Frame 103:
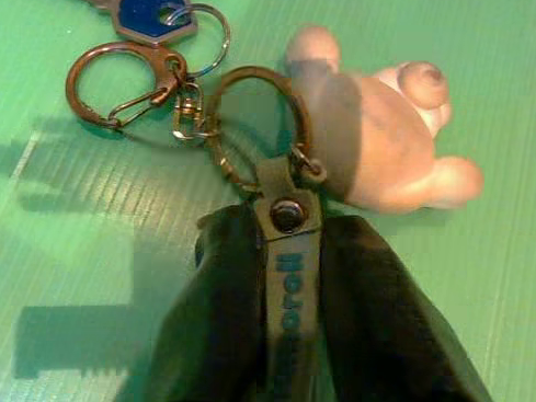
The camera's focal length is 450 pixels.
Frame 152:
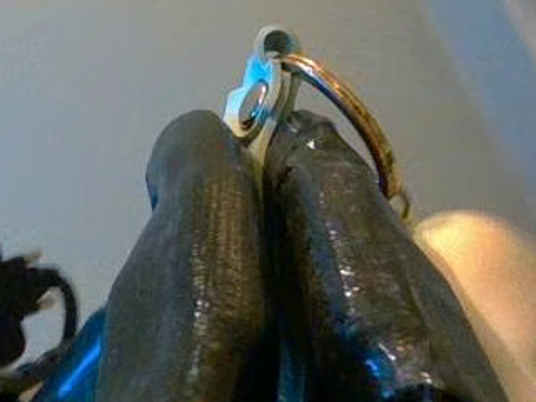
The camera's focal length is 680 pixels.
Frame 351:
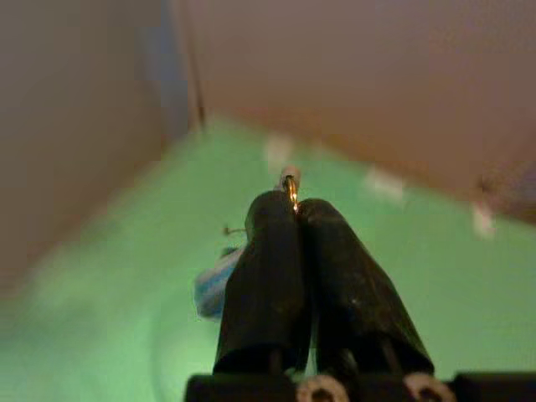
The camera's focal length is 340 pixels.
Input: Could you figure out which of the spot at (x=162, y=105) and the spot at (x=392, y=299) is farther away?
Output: the spot at (x=162, y=105)
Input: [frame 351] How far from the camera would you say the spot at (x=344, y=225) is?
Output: 7.6 cm
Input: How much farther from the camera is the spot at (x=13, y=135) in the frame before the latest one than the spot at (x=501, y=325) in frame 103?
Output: 42.9 cm
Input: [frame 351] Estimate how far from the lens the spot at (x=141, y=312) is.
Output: 30.1 cm
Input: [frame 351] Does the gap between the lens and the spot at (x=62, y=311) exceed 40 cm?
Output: no
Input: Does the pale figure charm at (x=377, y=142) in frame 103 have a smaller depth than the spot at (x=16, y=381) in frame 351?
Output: yes
